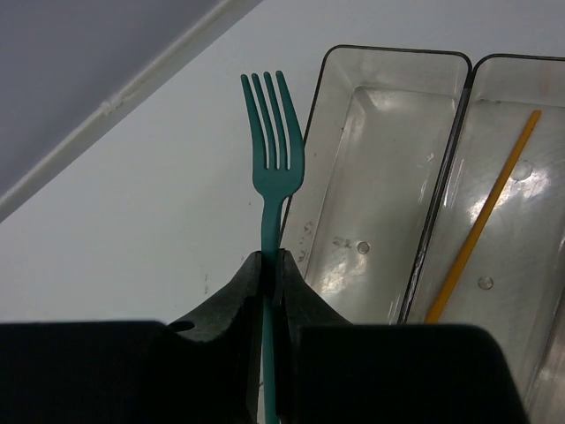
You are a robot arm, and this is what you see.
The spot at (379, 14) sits 25.4 cm from the camera.
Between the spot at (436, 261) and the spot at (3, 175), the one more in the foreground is the spot at (436, 261).
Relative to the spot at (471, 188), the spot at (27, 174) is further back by 21.7 cm.
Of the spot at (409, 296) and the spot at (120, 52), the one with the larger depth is the spot at (120, 52).
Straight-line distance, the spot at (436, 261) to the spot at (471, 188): 5.2 cm.
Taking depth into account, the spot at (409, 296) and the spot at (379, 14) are 20.2 cm apart.
